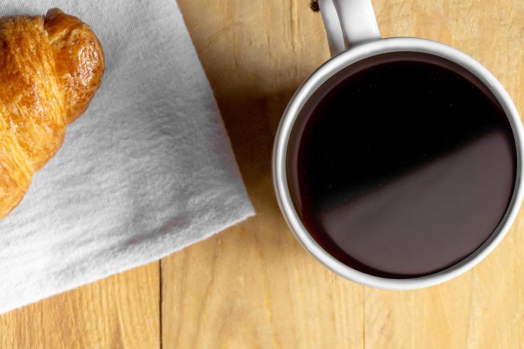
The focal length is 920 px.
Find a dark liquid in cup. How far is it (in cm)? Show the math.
Location: (402, 164)
Edges: (298, 210), (507, 118)
Span in pixels = sqrt((507 - 298)^2 + (210 - 118)^2) = 228 px
Actual span: about 8.0 cm
Distance = focal length * actual span / span in pixels = 920 * 8.0 / 228 = 32.3 cm
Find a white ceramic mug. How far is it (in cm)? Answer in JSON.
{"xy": [349, 51], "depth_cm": 31.4}
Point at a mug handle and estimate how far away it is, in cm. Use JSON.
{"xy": [348, 13], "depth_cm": 31.5}
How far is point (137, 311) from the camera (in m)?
0.379
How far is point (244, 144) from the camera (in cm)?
37.3
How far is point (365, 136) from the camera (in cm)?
32.1
